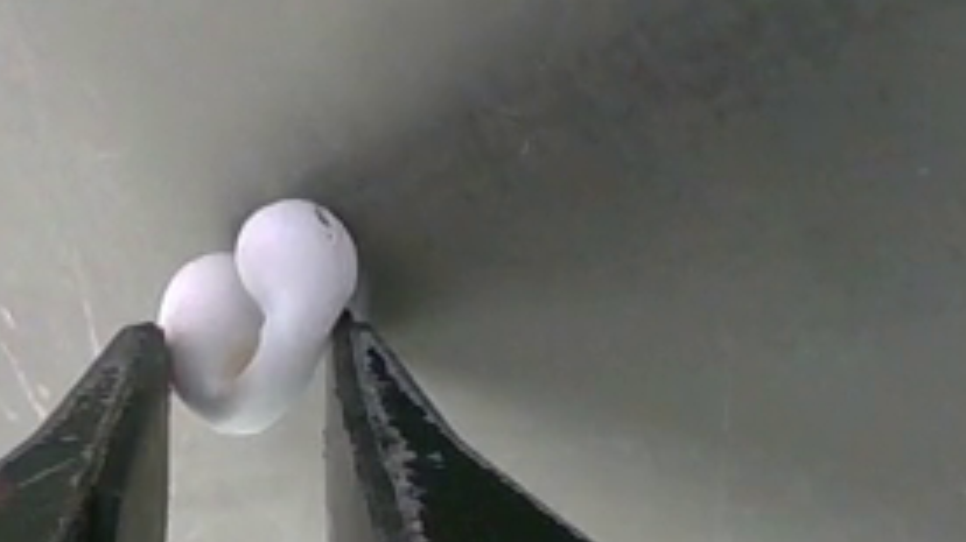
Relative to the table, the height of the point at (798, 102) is 0 mm.
